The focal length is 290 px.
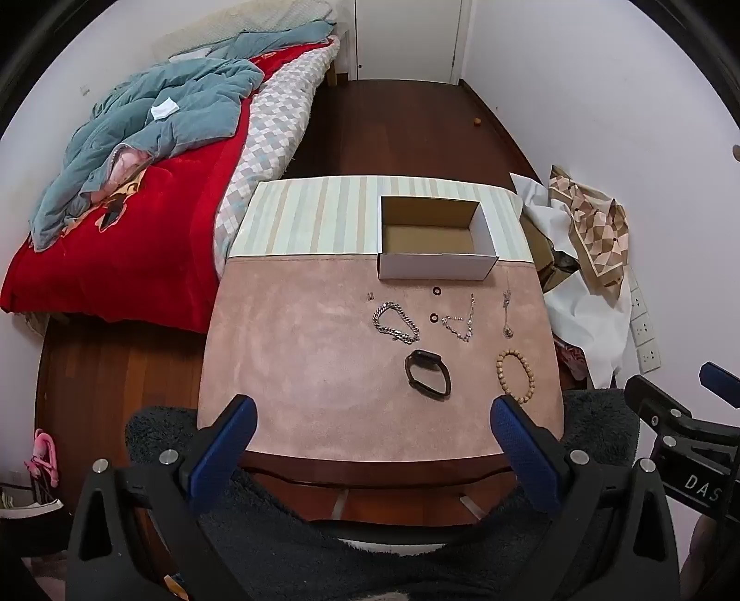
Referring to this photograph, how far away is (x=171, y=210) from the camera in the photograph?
1.475 ft

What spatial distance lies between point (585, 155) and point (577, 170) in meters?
0.087

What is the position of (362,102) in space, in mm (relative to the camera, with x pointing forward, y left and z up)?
(1557, 67, 1458)

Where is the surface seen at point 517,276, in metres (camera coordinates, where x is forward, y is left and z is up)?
(0.459, -0.259, 0.067)

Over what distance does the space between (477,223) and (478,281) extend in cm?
10.5

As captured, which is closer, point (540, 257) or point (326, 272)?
point (326, 272)

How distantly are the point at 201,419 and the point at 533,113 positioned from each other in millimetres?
1739

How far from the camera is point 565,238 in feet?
2.651

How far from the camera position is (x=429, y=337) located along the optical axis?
411 millimetres

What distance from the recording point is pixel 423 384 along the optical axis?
14.64 inches

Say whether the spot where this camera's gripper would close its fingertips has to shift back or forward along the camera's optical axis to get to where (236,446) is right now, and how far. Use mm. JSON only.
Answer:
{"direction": "back", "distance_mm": 44}

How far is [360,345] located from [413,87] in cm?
230.5

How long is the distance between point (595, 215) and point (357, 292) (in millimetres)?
864

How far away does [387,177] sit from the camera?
0.557 m

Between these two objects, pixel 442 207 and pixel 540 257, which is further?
pixel 540 257

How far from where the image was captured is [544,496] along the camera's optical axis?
0.201 feet

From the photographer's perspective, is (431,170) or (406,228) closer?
(406,228)

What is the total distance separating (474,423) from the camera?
0.359 meters

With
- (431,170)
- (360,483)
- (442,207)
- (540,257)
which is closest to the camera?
(360,483)

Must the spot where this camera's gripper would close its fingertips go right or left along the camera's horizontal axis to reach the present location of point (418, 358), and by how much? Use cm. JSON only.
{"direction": "right", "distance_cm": 6.6}

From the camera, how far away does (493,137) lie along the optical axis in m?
1.406

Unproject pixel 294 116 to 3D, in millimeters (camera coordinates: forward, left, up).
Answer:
(693, 240, 605)

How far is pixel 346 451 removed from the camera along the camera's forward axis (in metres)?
0.344

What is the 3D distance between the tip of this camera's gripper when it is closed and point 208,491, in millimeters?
86

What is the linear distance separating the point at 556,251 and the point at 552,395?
63.3cm

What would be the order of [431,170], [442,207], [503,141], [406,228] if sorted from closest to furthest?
1. [442,207]
2. [406,228]
3. [431,170]
4. [503,141]

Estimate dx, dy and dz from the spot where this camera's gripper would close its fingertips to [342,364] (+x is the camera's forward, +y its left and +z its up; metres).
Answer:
(0.264, 0.042, -0.037)
